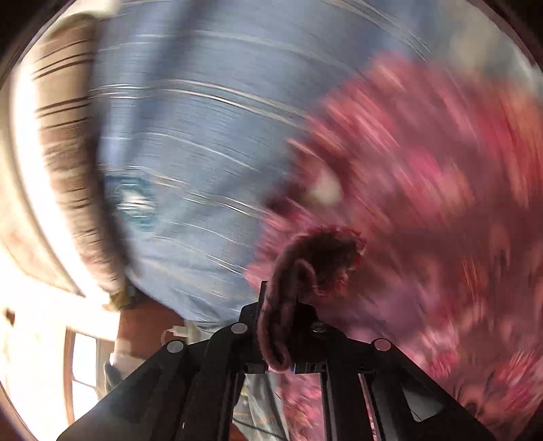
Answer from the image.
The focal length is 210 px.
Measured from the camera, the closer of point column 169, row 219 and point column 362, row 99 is point column 362, row 99.
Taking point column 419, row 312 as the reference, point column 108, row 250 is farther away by 296 mm.
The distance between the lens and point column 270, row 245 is 302 mm.
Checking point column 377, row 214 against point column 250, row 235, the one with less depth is point column 377, row 214.
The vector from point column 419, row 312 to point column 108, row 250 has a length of 602 mm.
